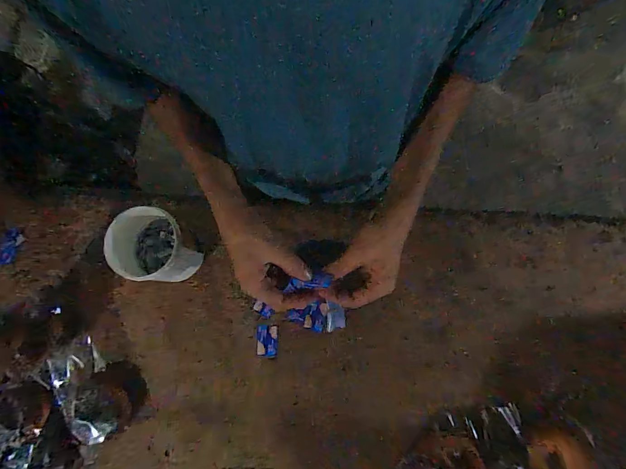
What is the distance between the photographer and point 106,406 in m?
0.563

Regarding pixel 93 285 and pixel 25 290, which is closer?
pixel 25 290

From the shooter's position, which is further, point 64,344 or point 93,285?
point 93,285

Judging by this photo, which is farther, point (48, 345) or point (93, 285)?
point (93, 285)

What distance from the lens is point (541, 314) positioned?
54.4cm

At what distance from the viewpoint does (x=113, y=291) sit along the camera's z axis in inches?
24.00

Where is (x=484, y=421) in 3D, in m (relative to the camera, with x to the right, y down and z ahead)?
(0.273, 0.298, 0.545)

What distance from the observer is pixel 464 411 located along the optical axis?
55.8 cm

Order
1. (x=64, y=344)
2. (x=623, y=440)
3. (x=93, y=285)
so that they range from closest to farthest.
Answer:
1. (x=623, y=440)
2. (x=64, y=344)
3. (x=93, y=285)

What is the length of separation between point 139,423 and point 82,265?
29.1 cm

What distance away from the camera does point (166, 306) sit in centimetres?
60.8

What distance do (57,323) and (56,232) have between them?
0.501 feet

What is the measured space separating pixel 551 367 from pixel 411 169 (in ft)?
1.297

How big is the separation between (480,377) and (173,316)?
1.760 feet

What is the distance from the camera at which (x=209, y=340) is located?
24.13 inches

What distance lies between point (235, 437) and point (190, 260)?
0.305 metres

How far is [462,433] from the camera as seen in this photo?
0.545 m

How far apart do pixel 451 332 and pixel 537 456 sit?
0.204m

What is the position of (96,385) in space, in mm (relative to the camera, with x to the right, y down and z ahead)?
(-360, 251, 568)

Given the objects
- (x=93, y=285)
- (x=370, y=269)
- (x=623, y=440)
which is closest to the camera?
(x=370, y=269)

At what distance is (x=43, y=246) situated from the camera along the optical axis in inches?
22.08

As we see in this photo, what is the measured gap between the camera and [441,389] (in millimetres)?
583

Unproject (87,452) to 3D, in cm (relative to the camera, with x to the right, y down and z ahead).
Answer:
(-36.8, 35.5, 55.7)
